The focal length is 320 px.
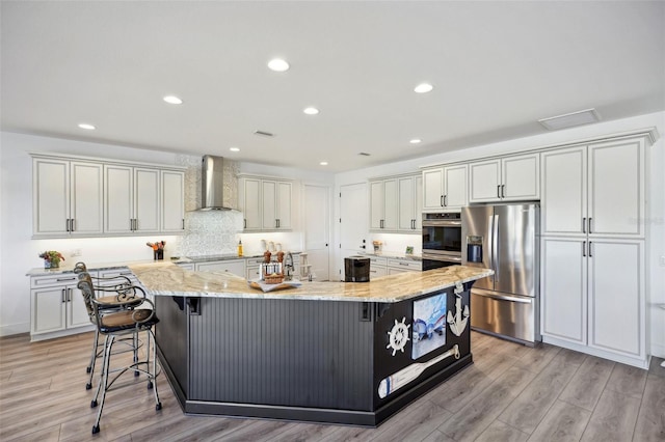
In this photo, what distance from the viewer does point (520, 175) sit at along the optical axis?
4074 mm

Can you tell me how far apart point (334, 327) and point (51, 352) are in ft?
11.8

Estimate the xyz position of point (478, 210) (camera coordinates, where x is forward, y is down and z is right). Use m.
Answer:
(4.31, -0.15, 1.97)

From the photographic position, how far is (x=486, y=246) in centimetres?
421

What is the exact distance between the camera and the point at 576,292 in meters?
3.65

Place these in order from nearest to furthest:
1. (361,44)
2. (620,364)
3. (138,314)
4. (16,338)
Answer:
(361,44) → (138,314) → (620,364) → (16,338)

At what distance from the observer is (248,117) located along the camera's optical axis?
139 inches

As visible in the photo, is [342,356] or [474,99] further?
[474,99]

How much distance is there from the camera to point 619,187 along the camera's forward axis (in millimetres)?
3330

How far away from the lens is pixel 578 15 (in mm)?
1802

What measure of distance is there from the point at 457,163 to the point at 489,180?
21.3 inches

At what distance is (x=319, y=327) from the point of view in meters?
2.44

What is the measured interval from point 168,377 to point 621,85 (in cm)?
477

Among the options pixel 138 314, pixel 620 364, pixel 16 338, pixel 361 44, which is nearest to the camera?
pixel 361 44

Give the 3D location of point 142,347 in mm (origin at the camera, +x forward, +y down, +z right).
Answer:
(3820, 1513, -2273)

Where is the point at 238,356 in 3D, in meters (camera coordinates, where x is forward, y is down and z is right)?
(2.49, 1.06, -0.73)

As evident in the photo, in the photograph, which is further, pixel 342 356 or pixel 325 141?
pixel 325 141

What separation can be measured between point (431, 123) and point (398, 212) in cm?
234

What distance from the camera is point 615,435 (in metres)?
2.29

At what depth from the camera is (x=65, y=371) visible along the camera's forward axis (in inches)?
127

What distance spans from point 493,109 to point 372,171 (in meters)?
3.62

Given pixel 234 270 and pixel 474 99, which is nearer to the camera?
pixel 474 99

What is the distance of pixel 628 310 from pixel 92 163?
22.2ft
